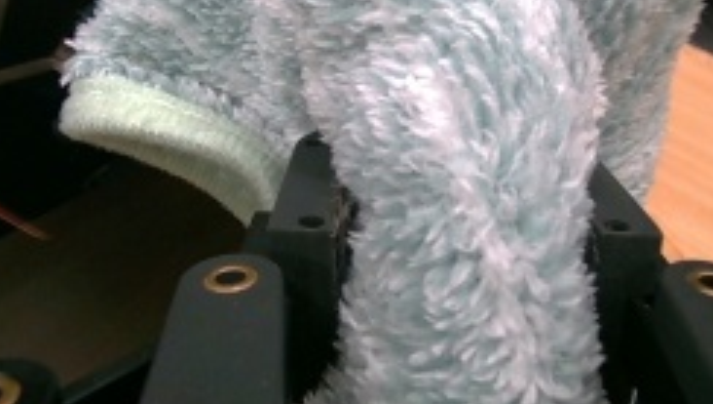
Q1. I want to know how far the cloth @ 454,103 is from the camera. [centimetres]
A1. 7.7

Q2. Depth reading at the surface at 264,373? [centimetres]
A2. 5.8

Q3. How far is the surface at 229,276 from where the picture was taken? [centimetres]
A3. 7.4

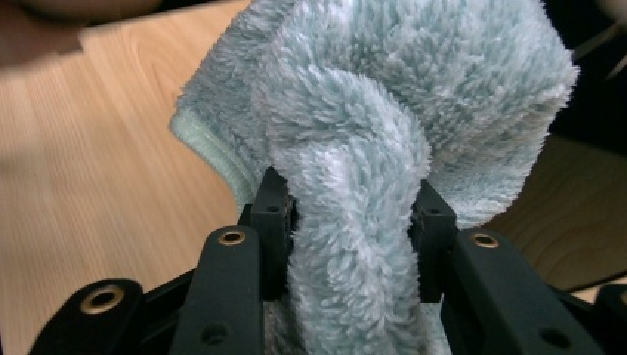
Q4. I want to know how far the bunched cloth @ 385,111 is from the camera. [centimetres]
A4. 8.0

Q5. Depth reading at the surface at 333,136? [centimetres]
A5. 8.0

Q6. How far is the surface at 379,244 from where the picture was taken? [centimetres]
A6. 7.5

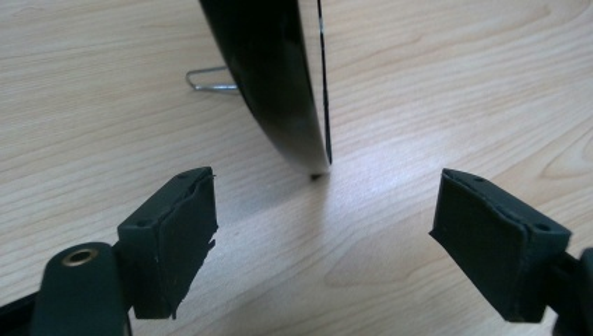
Q7. I want to know how far the surface at 231,219 is from the camera. [centimetres]
A7. 14.2

Q8. Depth reading at the surface at 453,52? [centimetres]
A8. 21.8

Q9. How far is the surface at 383,317 from where the picture was taken? [centimetres]
A9. 12.0

